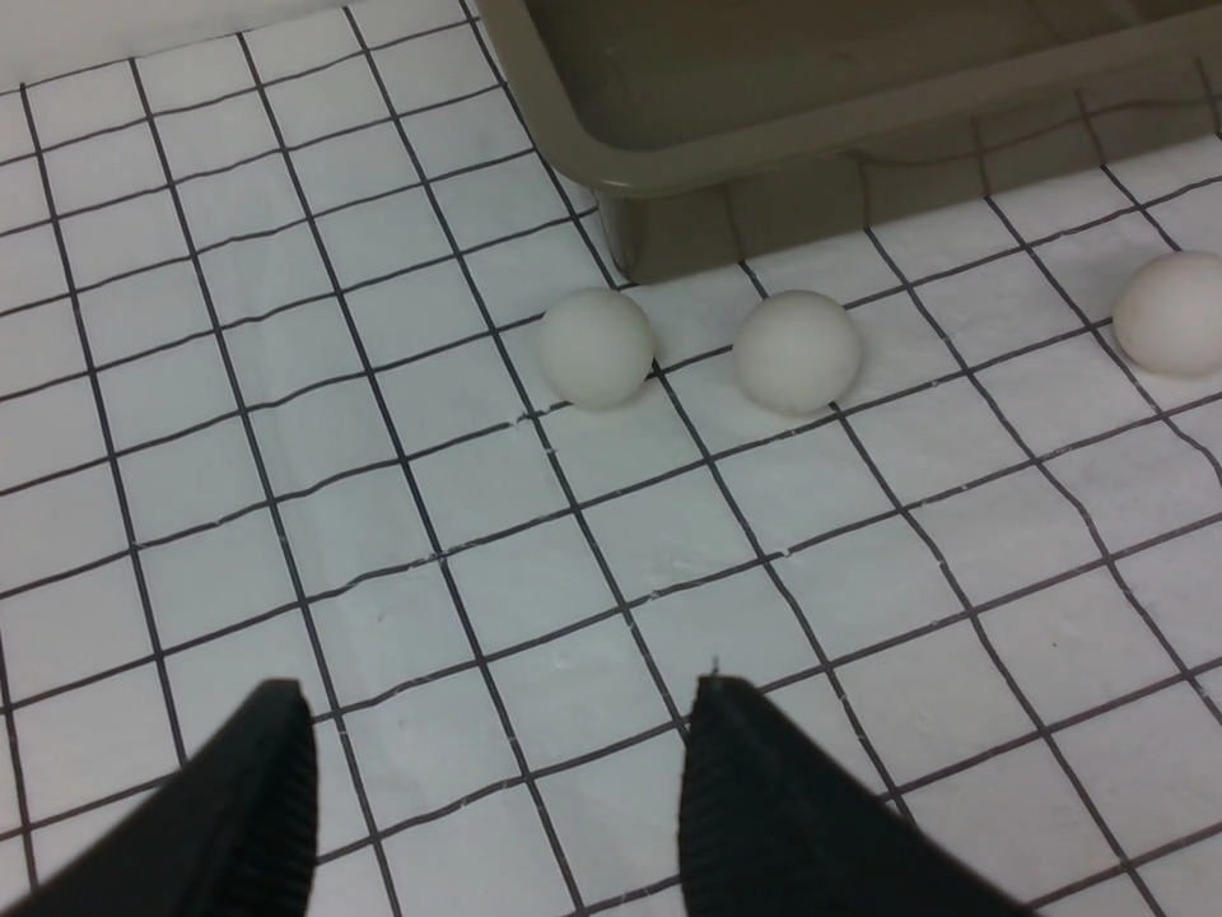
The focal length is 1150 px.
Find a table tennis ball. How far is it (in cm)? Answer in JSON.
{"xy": [1184, 307], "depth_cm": 37.4}
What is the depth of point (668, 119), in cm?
47.3
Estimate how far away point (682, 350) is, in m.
0.41
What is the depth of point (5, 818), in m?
0.34
